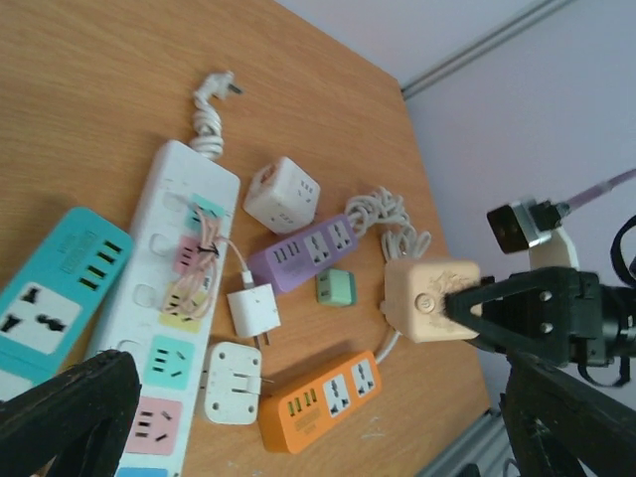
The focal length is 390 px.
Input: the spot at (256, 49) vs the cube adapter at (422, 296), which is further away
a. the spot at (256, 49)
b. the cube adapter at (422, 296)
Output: a
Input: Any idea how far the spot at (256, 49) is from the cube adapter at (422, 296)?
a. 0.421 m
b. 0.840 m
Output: a
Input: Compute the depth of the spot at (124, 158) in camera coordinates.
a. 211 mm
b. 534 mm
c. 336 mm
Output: c
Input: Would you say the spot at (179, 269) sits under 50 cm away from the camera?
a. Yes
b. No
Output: a
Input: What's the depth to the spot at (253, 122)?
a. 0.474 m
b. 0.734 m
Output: a
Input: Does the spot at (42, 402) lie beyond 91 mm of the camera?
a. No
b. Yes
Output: a
